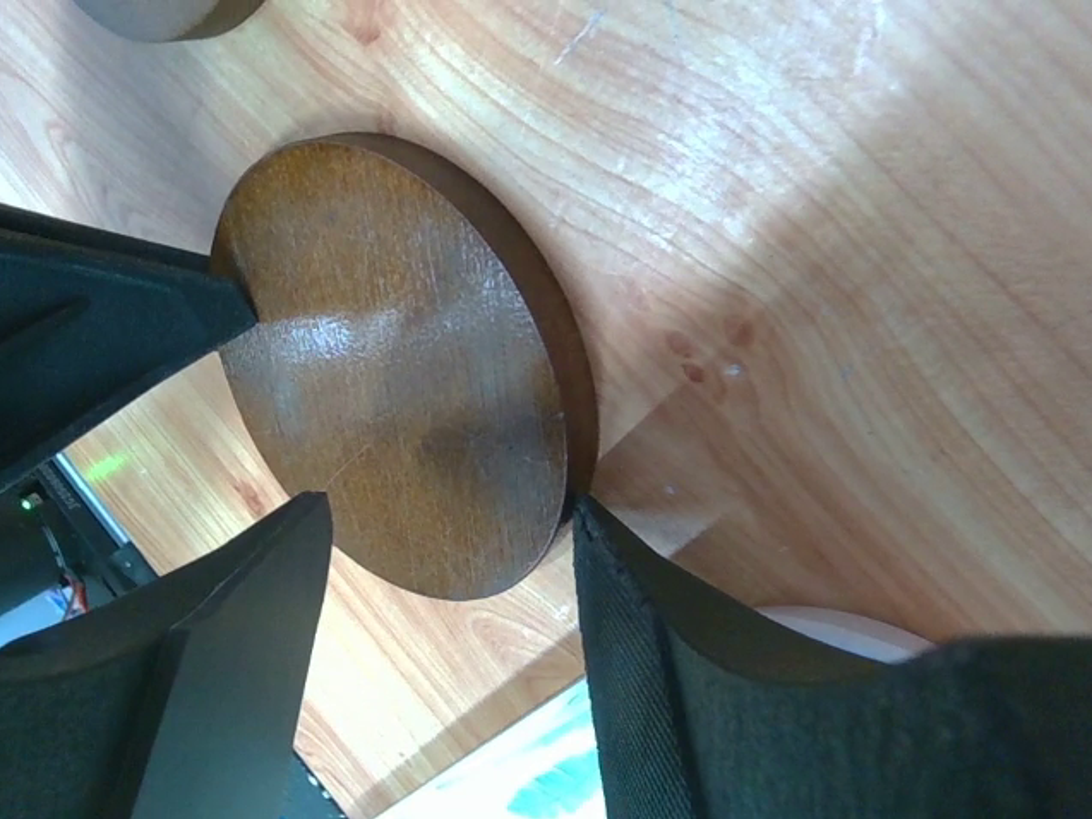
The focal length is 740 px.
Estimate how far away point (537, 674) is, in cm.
18.8
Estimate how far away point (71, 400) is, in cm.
16.6
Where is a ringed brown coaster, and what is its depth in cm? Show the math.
Pixel: (407, 369)
Endpoints: (297, 144), (516, 581)
Size in the image = sqrt((516 - 297)^2 + (581 - 144)^2) = 489 px
True size: about 10.1 cm
Distance = focal length * true size / size in the image = 740 * 10.1 / 489 = 15.3 cm
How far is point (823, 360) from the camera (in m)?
0.112
